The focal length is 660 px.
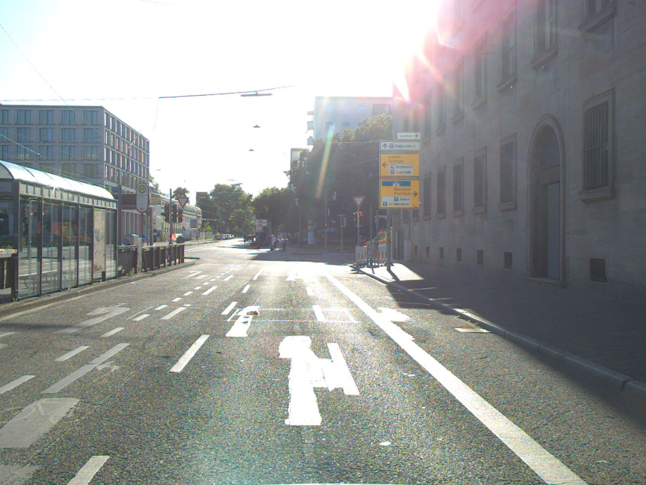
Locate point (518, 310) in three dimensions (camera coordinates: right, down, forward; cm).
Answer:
(392, 131, 1329)

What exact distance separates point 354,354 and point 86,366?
3399 millimetres

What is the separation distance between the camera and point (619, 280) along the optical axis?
15.5 meters

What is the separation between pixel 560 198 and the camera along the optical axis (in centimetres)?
1886

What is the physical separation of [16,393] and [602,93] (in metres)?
14.6

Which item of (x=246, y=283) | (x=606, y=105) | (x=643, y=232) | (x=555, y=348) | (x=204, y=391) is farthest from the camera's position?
(x=246, y=283)

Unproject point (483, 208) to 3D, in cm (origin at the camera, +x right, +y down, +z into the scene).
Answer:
(625, -125, 2578)

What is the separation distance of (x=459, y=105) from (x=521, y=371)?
23842 millimetres

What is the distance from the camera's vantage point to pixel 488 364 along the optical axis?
8.33 m

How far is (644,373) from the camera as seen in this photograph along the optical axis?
23.9ft

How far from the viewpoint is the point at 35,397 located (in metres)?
6.23

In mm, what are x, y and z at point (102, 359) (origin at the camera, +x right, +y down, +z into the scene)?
(-2719, 1379, 8097)

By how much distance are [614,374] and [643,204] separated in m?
8.14

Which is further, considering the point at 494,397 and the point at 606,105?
the point at 606,105

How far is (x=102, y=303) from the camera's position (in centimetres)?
1490

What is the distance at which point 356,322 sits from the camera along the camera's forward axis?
12.1 meters

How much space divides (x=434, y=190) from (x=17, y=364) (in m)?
28.8

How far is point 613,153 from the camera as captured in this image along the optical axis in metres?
15.7

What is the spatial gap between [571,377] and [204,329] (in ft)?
19.2

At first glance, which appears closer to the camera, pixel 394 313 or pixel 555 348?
pixel 555 348

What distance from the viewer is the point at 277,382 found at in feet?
23.1

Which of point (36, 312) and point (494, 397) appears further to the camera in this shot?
point (36, 312)

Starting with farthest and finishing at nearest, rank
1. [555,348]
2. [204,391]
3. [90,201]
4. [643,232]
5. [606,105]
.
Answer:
[90,201] → [606,105] → [643,232] → [555,348] → [204,391]
